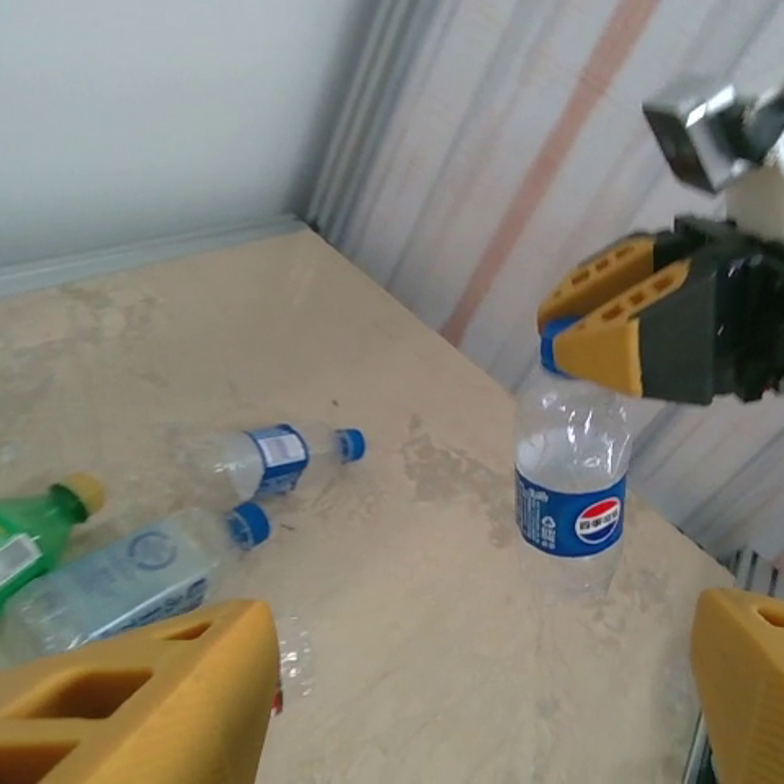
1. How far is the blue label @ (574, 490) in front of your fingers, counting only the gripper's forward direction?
0.179 m
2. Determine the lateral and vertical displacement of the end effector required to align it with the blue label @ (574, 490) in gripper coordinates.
0.045 m to the right, 0.103 m down
